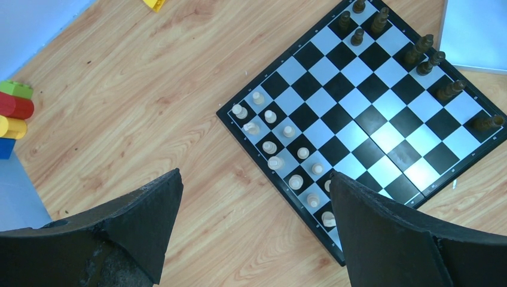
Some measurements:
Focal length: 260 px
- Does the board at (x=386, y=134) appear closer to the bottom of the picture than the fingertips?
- No.
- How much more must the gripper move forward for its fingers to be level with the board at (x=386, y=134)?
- Something like 14.9 centimeters.
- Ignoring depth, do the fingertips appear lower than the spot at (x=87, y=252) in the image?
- No.
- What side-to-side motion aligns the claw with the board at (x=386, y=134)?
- From here, 17.3 centimeters to the right.
